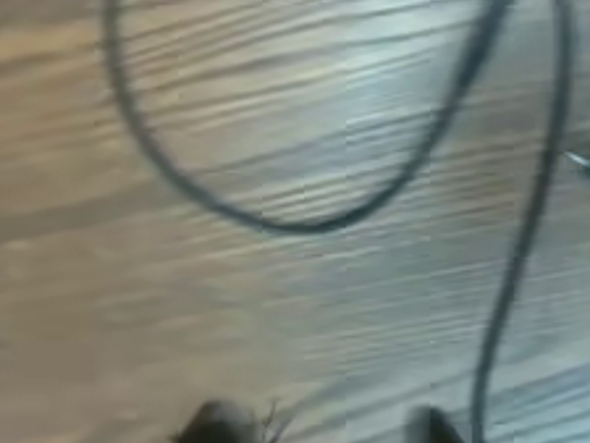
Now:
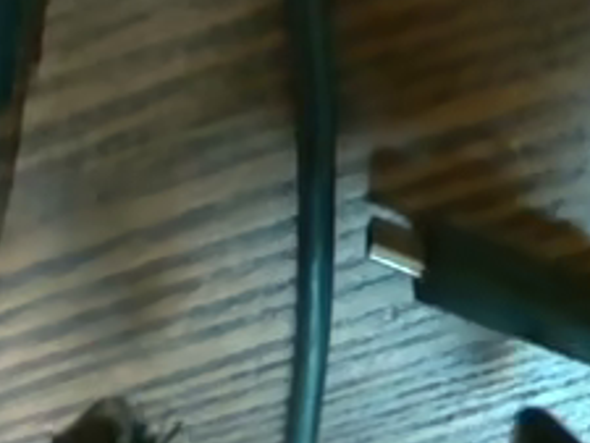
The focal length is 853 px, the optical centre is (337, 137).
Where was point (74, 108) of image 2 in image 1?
[481, 100]
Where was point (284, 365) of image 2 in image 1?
[527, 208]
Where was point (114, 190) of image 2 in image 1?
[486, 130]
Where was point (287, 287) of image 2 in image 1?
[536, 176]
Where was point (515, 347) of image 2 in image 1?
out of view
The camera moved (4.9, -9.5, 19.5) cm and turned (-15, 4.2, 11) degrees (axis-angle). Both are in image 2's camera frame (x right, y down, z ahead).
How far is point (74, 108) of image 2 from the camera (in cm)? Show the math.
Same point in image 1: (481, 100)
Lens distortion: small
With the camera's turn undone = (481, 100) rotated by (15, -4.2, -11) degrees = (391, -151)
Parallax in x = 391 − 74 = 317 px
Pixels from centre = 391 − 337 = 54 px
Depth = (focal length × move right − pixels from centre × move ahead) ÷ parallax = (853 × 4.9 − 54 × 19.5) ÷ 317 = (4179.7 − 1053) ÷ 317 = 3126.7 ÷ 317 = 9.9 cm
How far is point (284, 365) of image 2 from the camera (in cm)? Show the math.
Same point in image 1: (527, 208)
Lens distortion: small
With the camera's turn undone = (527, 208) rotated by (15, -4.2, -11) degrees = (454, -47)
Parallax in y = -47 − 365 = -412 px
Pixels from centre = -47 − 137 = -184 px
Depth = (focal length × move down − pixels from centre × move ahead) ÷ parallax = (853 × (-9.5) − (-184) × 19.5) ÷ (-412) = (-8103.5 − (-3588)) ÷ (-412) = -4515.5 ÷ (-412) = 11.0 cm
